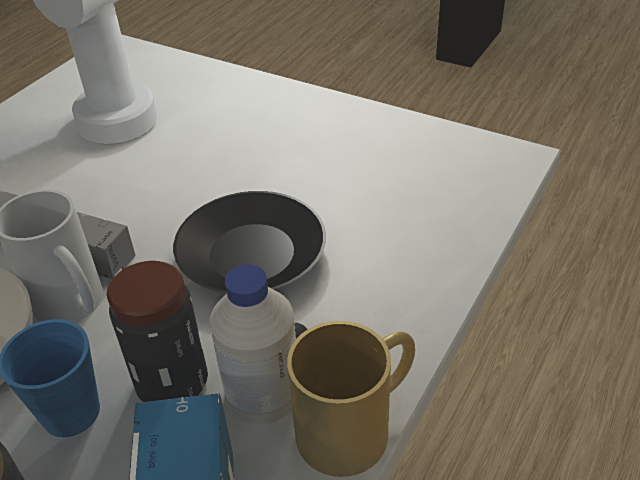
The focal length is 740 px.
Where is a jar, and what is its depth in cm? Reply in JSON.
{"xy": [157, 331], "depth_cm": 54.3}
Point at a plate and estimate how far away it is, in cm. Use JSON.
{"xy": [249, 238], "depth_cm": 75.7}
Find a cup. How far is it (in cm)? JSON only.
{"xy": [47, 363], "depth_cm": 60.2}
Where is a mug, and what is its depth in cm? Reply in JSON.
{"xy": [50, 255], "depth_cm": 63.0}
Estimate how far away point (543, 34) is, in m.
2.376
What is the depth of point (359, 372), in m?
0.581
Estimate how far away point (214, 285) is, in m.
0.690
